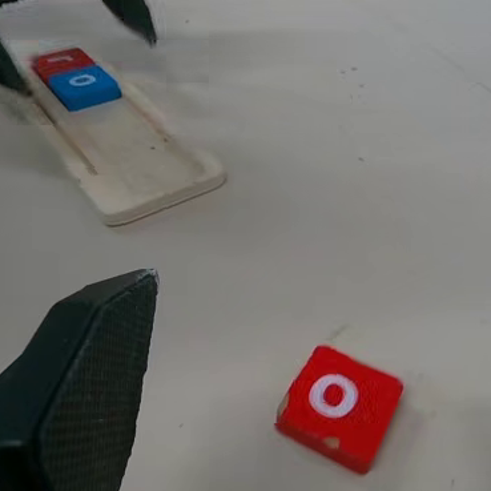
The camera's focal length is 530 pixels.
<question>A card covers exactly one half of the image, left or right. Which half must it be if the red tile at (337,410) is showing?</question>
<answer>left</answer>
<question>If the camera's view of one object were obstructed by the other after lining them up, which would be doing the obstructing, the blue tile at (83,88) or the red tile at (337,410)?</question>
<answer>the red tile</answer>
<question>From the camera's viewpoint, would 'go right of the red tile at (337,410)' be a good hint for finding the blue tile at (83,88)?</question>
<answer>no</answer>
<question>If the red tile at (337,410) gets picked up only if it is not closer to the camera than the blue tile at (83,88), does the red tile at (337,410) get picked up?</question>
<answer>no</answer>
